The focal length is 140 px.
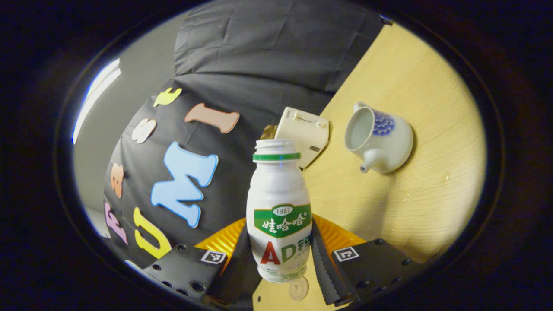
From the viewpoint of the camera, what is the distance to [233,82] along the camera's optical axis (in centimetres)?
71.7

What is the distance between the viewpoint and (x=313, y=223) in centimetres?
11.5

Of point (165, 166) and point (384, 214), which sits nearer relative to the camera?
point (384, 214)

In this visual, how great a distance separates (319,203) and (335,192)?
3.12 inches

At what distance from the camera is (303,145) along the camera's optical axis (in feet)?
1.372

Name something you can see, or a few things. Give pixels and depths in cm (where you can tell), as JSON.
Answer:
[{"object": "small round disc", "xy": [298, 288]}, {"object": "bottle", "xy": [280, 211], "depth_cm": 8.9}, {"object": "teapot", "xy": [379, 140], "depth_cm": 12.0}]

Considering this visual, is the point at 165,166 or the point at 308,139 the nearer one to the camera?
the point at 308,139

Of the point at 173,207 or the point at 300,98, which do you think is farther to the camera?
the point at 300,98

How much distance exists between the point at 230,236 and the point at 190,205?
51.3 cm

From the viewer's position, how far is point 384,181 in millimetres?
155

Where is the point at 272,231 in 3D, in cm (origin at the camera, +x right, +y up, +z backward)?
(-0.3, -6.3, -9.0)

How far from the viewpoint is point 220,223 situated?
0.464 meters

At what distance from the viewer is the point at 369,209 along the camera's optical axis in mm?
163

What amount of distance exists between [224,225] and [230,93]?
803 millimetres

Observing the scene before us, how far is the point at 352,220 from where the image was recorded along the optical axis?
0.189m

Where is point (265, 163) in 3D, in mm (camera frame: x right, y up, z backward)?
(-7, -4, -99)

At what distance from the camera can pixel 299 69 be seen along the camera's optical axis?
528mm

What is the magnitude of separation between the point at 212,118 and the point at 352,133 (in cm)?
68.3
